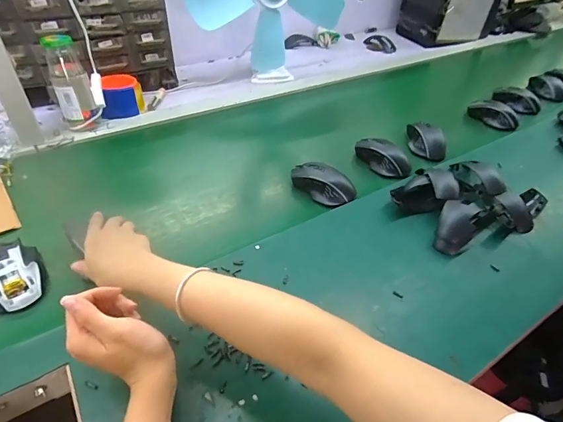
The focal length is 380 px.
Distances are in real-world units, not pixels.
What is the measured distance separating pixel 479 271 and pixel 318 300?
23.6cm

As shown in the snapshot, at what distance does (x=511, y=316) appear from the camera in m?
0.483

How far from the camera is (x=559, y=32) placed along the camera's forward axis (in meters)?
1.817

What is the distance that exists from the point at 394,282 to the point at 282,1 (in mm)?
679

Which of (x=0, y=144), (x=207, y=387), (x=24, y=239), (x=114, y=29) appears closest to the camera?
(x=207, y=387)

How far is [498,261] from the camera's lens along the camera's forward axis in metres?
0.532

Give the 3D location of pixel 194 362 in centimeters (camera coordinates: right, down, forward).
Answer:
(-9.4, 16.5, 41.4)

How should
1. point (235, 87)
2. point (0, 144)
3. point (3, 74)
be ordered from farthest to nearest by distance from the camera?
1. point (235, 87)
2. point (0, 144)
3. point (3, 74)

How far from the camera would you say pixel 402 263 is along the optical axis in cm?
52.5

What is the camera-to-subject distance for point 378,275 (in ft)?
1.689

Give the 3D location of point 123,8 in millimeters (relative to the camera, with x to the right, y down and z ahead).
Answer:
(-312, -403, 764)

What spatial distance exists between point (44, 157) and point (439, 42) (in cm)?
125.2

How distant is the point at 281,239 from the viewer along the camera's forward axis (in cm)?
55.6

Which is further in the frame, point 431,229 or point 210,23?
point 210,23

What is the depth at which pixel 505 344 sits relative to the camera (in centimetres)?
45.6

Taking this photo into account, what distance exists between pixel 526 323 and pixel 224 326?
0.396 metres

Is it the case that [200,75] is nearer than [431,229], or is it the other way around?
[431,229]

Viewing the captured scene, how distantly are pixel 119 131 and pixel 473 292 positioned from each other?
0.709 metres

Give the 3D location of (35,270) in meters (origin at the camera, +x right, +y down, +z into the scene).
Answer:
(-0.308, 0.075, 0.488)

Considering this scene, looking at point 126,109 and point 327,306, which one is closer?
point 327,306

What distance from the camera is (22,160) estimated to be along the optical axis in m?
0.684

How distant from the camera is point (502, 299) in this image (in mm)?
496

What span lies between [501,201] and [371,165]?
232mm
